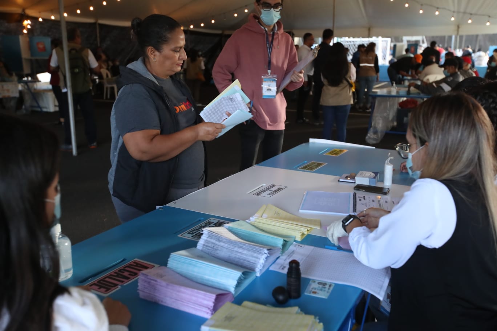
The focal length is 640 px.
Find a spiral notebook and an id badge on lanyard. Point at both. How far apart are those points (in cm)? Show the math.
Spiral notebook: pixel (344, 202), depth ≈ 304.4 cm
Id badge on lanyard: pixel (269, 78), depth ≈ 416.5 cm
Gap in the image plane ≈ 81.1 cm
Depth gap = 416.5 - 304.4 = 112.1 cm
Total distance = sqrt(gap in the image plane^2 + depth gap^2) = sqrt(81.1^2 + 112.1^2) = 138.4 cm
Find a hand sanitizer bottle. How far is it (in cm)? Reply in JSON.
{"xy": [63, 252], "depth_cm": 232.5}
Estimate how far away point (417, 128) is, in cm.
235.6
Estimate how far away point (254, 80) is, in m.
4.33
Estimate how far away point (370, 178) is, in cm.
335.9
